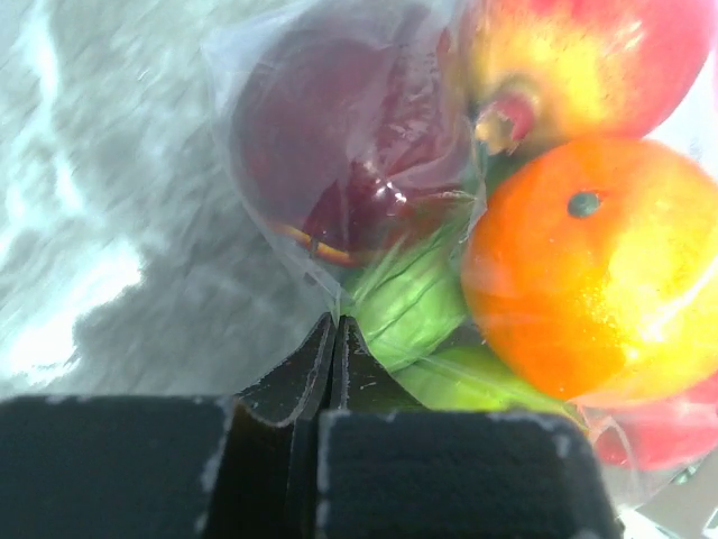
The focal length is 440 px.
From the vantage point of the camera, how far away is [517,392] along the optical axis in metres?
0.123

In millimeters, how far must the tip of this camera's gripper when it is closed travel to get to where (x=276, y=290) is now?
41

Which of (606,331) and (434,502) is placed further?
(606,331)

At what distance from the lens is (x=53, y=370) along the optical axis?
15.1cm

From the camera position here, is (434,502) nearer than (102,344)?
Yes

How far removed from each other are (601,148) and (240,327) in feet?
0.448

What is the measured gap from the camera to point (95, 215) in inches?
6.00

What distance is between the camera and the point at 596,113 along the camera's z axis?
0.122 meters

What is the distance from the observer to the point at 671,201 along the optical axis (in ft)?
0.339

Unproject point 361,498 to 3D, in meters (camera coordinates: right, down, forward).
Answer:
(0.000, 0.015, 0.029)

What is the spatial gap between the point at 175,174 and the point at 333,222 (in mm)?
68

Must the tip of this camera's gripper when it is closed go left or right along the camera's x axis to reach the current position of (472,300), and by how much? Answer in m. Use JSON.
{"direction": "right", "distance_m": 0.040}

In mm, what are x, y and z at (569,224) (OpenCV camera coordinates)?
(53, -12, 110)

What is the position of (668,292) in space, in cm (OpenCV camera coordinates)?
(7.2, 0.5, 10.1)

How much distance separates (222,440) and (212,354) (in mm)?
145

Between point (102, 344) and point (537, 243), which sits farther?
point (102, 344)

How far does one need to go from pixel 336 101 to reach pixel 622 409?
0.118m

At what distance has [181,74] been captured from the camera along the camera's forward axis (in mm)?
159

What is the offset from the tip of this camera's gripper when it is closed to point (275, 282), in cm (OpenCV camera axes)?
(-2.7, -1.4, 2.9)

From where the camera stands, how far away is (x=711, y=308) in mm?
100

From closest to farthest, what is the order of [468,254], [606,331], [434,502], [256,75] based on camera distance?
[434,502], [606,331], [468,254], [256,75]

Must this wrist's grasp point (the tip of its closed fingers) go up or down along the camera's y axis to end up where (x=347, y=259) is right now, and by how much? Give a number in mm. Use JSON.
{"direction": "up", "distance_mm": 22}

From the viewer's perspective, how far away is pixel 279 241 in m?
0.159

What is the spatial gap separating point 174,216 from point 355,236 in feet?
0.238

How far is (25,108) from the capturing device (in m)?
0.143

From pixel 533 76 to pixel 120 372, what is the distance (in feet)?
0.554

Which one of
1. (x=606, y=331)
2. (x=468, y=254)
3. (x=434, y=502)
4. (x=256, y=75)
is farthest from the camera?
(x=256, y=75)
